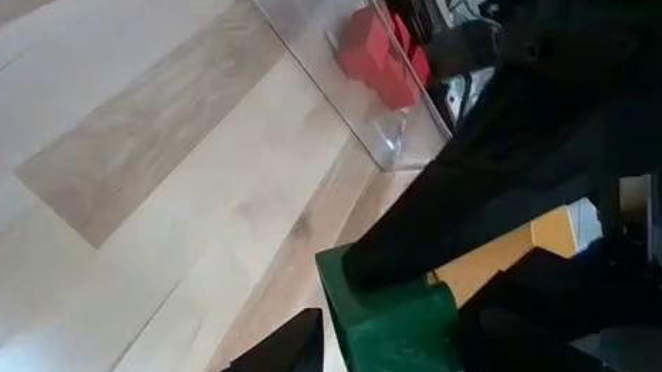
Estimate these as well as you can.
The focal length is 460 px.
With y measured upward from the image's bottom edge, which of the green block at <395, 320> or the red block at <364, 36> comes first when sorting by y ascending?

the green block

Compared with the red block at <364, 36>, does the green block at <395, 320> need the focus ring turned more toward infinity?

no

